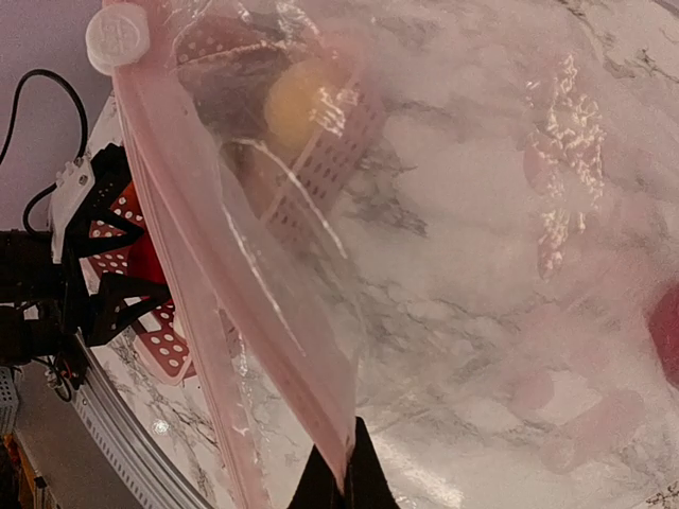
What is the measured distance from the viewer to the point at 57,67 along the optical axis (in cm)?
43.6

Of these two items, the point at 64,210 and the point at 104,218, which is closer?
the point at 64,210

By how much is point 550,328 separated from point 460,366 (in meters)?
0.073

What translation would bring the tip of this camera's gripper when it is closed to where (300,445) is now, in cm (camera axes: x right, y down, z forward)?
(-2.8, 12.6, 20.8)

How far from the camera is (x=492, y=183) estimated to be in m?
0.255

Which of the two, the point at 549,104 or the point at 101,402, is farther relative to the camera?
the point at 101,402

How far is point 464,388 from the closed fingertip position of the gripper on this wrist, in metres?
0.193

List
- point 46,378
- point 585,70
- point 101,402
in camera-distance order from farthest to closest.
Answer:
1. point 46,378
2. point 101,402
3. point 585,70

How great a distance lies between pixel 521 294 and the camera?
9.46 inches

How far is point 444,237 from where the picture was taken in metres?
0.268

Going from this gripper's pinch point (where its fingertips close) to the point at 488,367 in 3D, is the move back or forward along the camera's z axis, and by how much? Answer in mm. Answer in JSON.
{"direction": "forward", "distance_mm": 151}

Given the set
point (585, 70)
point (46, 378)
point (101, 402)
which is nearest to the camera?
point (585, 70)

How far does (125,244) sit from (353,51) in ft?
0.930

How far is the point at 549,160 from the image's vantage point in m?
0.237

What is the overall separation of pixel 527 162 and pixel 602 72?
11.2cm

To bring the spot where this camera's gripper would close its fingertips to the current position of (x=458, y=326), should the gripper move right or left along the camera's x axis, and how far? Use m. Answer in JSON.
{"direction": "right", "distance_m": 0.094}

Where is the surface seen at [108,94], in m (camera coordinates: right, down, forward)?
(-0.391, -0.275, 0.523)

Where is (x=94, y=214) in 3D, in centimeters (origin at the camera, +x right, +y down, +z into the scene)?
(-17.2, -2.7, 22.8)

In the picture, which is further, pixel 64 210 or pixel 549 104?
pixel 549 104

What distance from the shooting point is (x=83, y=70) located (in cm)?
47.3

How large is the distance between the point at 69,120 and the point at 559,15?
28.38 inches

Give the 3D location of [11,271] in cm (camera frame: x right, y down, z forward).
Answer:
(-23.1, 1.5, 19.4)

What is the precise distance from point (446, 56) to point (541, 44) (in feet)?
0.285

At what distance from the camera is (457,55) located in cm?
27.1

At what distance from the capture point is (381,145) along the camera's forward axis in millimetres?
294

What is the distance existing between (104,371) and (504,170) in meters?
0.542

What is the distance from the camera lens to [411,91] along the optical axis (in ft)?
0.940
